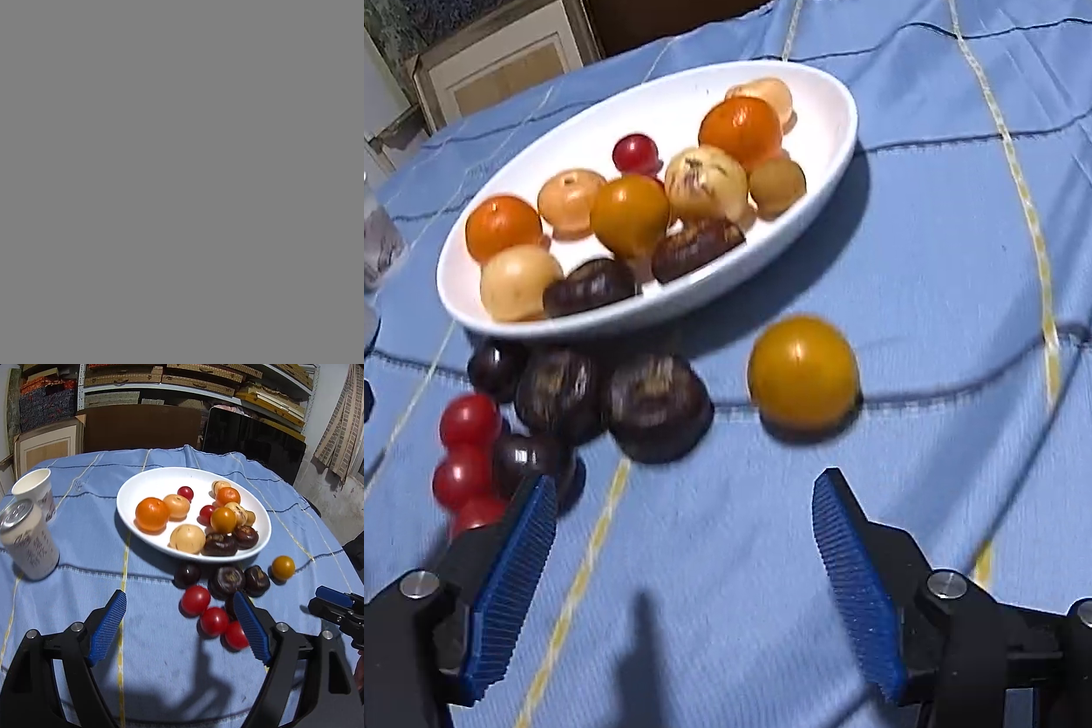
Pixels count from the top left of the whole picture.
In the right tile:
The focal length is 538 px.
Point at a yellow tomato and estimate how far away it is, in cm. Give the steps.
Pixel: (803, 371)
Edge pixels: (753, 402), (854, 354)
Size in the image = √((854 − 753)² + (402 − 354)²) = 112 px
Physical size ≈ 3.7 cm
Depth = focal length × physical size / size in the image = 538 × 3.7 / 112 = 17.8 cm
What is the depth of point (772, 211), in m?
0.244
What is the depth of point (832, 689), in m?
0.117
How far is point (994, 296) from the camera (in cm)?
18.2
